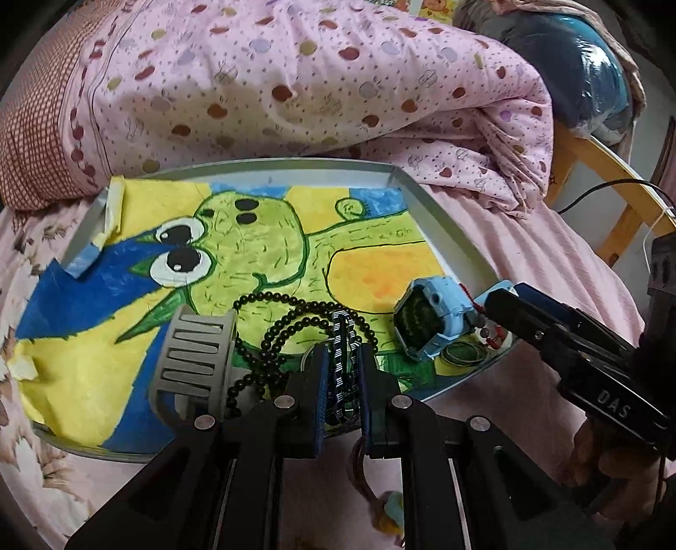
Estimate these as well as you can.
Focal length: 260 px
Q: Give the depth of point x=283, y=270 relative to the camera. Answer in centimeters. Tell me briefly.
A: Maybe 19.3 centimetres.
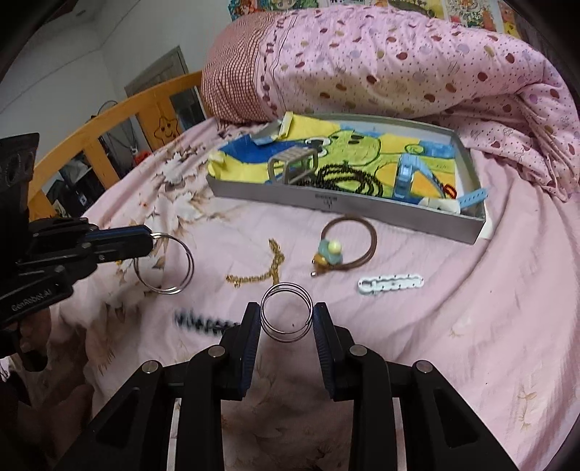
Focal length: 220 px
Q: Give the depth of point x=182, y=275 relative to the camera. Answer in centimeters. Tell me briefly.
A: Maybe 21.2 centimetres.
